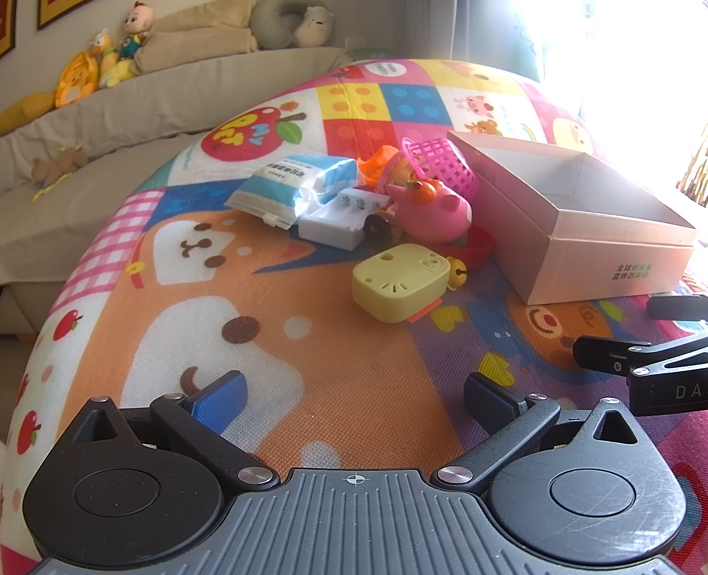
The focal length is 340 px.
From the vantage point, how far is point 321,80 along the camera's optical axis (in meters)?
0.480

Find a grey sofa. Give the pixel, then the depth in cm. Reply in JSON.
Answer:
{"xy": [127, 114], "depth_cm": 92.8}

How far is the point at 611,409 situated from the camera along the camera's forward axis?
7.4 centimetres

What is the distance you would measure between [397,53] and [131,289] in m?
1.110

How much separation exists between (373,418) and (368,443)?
0.044 feet

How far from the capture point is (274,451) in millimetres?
127

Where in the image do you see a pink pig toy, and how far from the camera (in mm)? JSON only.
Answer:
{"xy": [433, 209], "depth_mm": 191}

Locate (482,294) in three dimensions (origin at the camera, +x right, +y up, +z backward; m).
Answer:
(0.084, -0.004, -0.211)

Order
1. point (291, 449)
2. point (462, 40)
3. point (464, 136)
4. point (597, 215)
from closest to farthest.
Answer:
point (291, 449) → point (597, 215) → point (464, 136) → point (462, 40)

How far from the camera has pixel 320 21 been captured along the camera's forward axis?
960 millimetres

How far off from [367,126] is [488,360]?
1.224 feet

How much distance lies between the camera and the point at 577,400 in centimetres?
14.3

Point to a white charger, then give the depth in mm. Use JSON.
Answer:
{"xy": [342, 218], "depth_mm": 267}

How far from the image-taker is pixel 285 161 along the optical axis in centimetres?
28.9

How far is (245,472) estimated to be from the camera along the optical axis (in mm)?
60

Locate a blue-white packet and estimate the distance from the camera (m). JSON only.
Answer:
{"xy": [292, 184], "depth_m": 0.257}

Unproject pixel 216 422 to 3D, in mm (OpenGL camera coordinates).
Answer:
(-50, -48, -108)

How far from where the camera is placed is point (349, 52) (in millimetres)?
967

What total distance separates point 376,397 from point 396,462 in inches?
1.34

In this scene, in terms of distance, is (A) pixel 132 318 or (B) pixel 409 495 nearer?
(B) pixel 409 495

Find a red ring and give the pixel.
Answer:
(478, 243)

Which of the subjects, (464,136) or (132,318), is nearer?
(132,318)

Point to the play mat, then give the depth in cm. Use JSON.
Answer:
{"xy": [308, 358], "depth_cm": 17.0}
